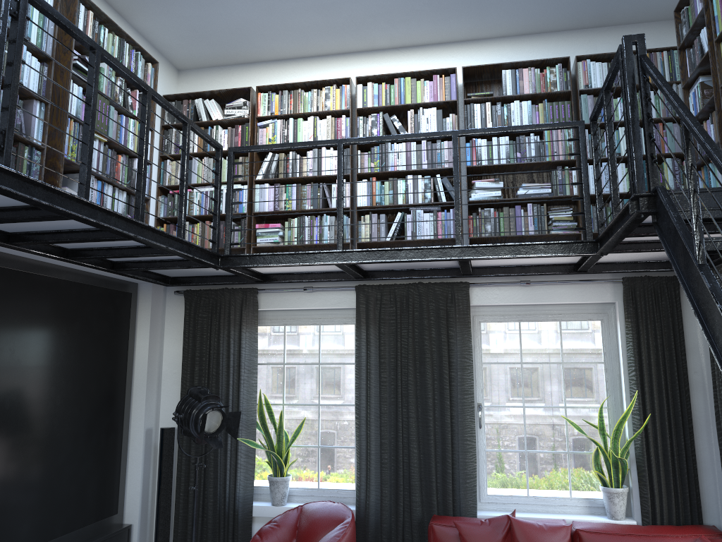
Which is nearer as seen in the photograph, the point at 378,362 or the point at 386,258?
the point at 386,258

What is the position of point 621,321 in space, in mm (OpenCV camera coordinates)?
(2016, 584, 4834)

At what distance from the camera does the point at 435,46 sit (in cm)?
556

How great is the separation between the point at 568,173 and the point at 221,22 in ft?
10.1

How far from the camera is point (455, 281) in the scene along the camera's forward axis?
16.9 feet

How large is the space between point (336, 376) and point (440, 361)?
95cm

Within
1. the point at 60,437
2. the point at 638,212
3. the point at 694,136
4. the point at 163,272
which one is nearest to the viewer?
the point at 694,136

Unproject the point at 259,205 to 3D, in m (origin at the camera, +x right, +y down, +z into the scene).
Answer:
(-0.86, -0.34, 5.33)

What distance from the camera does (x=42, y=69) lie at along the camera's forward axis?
3.77 m

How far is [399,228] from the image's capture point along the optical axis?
16.6 feet

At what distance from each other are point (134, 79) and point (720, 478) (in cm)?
478

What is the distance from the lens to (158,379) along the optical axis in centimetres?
544

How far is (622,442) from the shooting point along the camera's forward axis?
4.79 metres

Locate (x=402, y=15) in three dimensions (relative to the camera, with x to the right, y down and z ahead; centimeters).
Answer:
(34, -188, 511)

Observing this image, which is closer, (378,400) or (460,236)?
(460,236)

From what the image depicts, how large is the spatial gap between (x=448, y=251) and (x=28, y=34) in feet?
9.53

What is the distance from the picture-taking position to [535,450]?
4923mm

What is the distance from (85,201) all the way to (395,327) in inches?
109

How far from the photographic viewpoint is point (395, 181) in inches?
202

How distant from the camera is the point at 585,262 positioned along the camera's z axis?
4.47 metres

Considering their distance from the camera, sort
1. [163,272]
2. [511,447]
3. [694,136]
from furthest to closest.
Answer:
[163,272], [511,447], [694,136]

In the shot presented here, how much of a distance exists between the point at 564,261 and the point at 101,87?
361 cm

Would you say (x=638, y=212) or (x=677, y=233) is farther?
(x=638, y=212)
